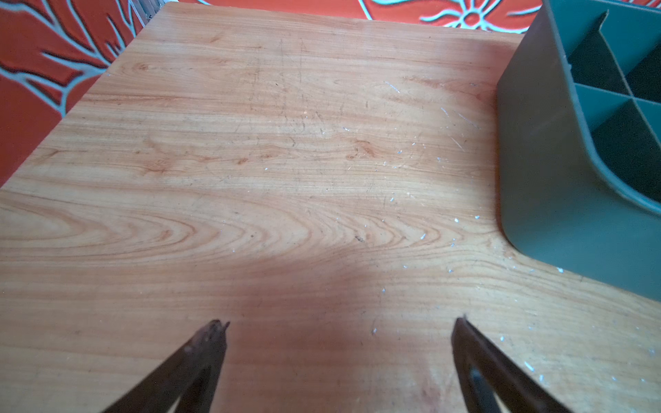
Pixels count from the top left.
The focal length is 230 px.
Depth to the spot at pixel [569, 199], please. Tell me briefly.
From the viewpoint of this photo, the spot at pixel [569, 199] is 12.8cm away.

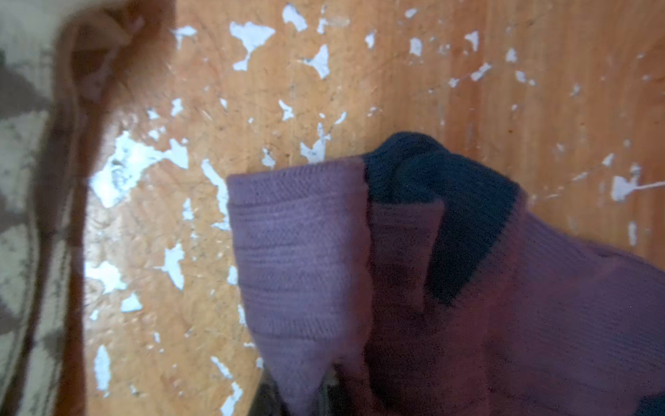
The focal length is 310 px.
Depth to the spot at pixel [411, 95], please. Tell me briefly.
From the viewpoint of this photo, the spot at pixel [411, 95] is 11.6cm away.

